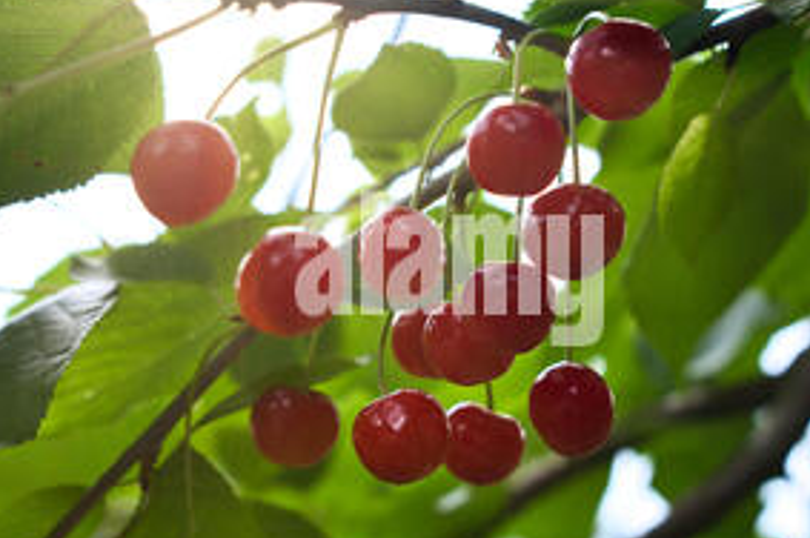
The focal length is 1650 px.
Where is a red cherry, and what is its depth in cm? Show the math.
Position in the image: (184, 170)
Edges: (141, 198), (230, 141)
Apparent span = sqrt((230 - 141)**2 + (198 - 141)**2) = 106 px
Real span ~ 2.0 cm
Depth = focal length * real span / apparent span = 1650 * 2.0 / 106 = 31.1 cm
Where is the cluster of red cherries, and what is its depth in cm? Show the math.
Position in the image: (413, 267)
Edges: (253, 410), (671, 72)
Apparent span = sqrt((671 - 253)**2 + (410 - 72)**2) = 538 px
Real span ~ 9.9 cm
Depth = focal length * real span / apparent span = 1650 * 9.9 / 538 = 30.4 cm
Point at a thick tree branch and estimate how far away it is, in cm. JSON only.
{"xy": [711, 493], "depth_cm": 52.9}
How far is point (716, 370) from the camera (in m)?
0.608
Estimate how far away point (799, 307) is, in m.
0.586
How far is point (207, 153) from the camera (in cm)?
31.0
